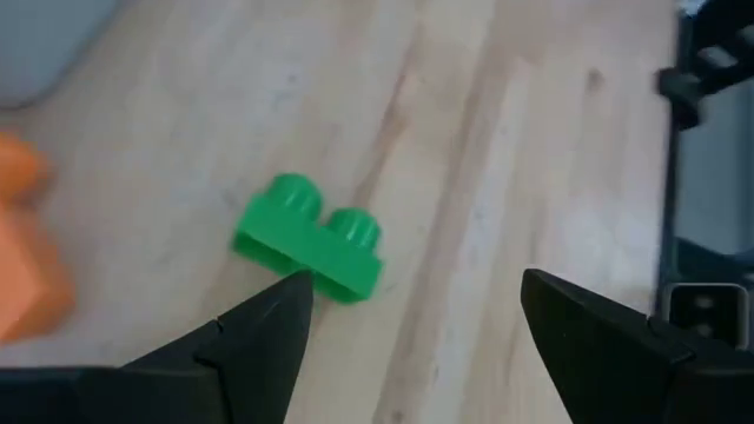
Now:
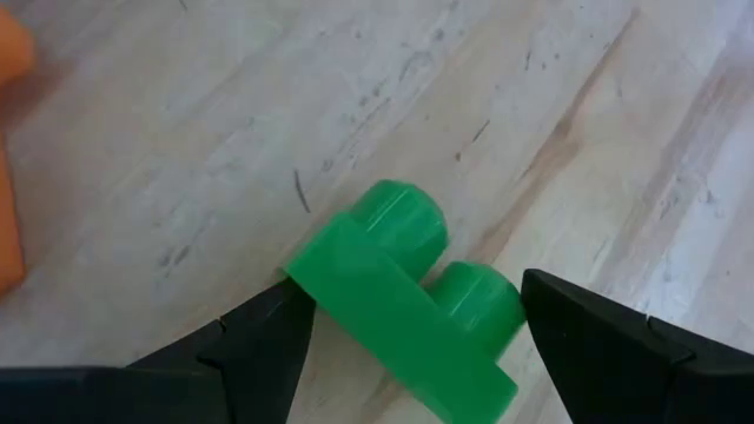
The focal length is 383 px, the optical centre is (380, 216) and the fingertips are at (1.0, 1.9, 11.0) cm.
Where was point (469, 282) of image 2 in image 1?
[354, 218]
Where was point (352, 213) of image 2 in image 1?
[266, 194]
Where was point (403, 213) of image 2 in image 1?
[303, 190]
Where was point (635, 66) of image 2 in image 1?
[428, 61]
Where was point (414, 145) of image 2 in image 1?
[293, 149]
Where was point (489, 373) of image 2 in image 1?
[369, 260]
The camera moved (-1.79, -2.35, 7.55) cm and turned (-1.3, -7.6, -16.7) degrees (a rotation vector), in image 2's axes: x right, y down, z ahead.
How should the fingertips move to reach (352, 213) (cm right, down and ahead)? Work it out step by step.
Match in image 1: (266, 194)
Lens distortion: small
With the camera's turn undone = (266, 194) rotated by (1.3, 7.6, 16.7) degrees = (331, 162)
Parallax in y = 162 − 213 = -51 px
Pixels from centre = 162 − 216 = -54 px
Depth = (focal length × move down − pixels from centre × move ahead) ÷ parallax = (383 × (-2.35) − (-54) × 7.55) ÷ (-51) = (-900.05 − (-407.7)) ÷ (-51) = -492.35 ÷ (-51) = 9.7 cm
Right of the camera = (x − centre x) × depth ÷ focal length = (352 − 380) × 9.7 ÷ 383 = -0.7 cm
Down from the camera = (y − centre y) × depth ÷ focal length = (213 − 216) × 9.7 ÷ 383 = -0.1 cm
Offset = (right, down, depth) − fingertips = (-0.7, -0.1, 9.7) − (1.0, 1.9, 11.0) = (-1.7, -2.0, -1.3) cm
Would the fingertips close on that exact spot? no
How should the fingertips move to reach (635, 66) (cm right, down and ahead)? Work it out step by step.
Match in image 1: (428, 61)
Lens distortion: small
With the camera's turn undone = (428, 61) rotated by (1.3, 7.6, 16.7) degrees = (527, 74)
Parallax in x = 527 − 635 = -108 px
Pixels from centre = 527 − 380 = 147 px
Depth = (focal length × move right − pixels from centre × move ahead) ÷ parallax = (383 × (-1.79) − 147 × 7.55) ÷ (-108) = (-685.57 − 1109.85) ÷ (-108) = -1795.42 ÷ (-108) = 16.6 cm
Right of the camera ≈ 11.2 cm
Down from the camera ≈ -6.6 cm
Offset = (right, down, depth) − fingertips = (11.2, -6.6, 16.6) − (1.0, 1.9, 11.0) = (10.2, -8.5, 5.6) cm
Would the fingertips close on that exact spot? no
